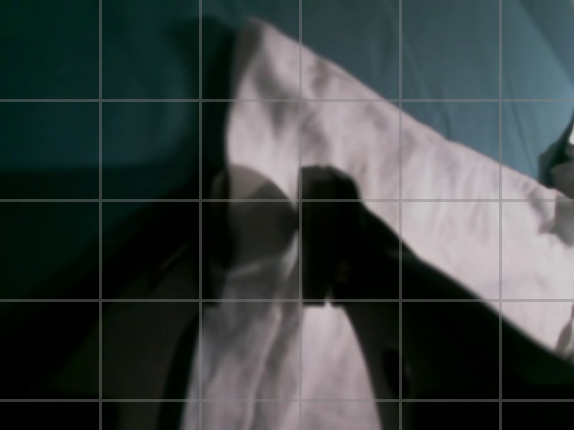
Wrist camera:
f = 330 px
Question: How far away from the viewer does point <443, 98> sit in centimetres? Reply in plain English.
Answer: From the viewpoint of this photo, point <443, 98> is 22.4cm away.

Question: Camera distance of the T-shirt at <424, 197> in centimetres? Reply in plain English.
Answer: The camera depth at the T-shirt at <424, 197> is 20.5cm.

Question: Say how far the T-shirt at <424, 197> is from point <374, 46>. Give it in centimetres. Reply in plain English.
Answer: The estimated distance from point <374, 46> to the T-shirt at <424, 197> is 9.3cm.

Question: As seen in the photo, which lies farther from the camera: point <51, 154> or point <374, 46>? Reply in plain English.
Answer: Between point <51, 154> and point <374, 46>, the object deeper in the scene is point <374, 46>.

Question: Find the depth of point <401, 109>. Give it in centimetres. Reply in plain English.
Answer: Seen from the camera, point <401, 109> lies at a depth of 19.5cm.

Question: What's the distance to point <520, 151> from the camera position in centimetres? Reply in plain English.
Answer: The estimated depth of point <520, 151> from the camera is 31.2cm.

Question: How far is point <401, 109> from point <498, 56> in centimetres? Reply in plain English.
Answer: Between point <401, 109> and point <498, 56>, the distance is 14.9cm.

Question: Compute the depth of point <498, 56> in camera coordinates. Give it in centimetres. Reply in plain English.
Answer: Relative to the camera, point <498, 56> sits at a depth of 27.3cm.

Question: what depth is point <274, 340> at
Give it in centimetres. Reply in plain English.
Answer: The camera's distance to point <274, 340> comes out to 13.8cm.

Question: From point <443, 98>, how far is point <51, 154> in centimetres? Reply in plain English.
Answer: A straight line from point <443, 98> to point <51, 154> would be 22.8cm long.

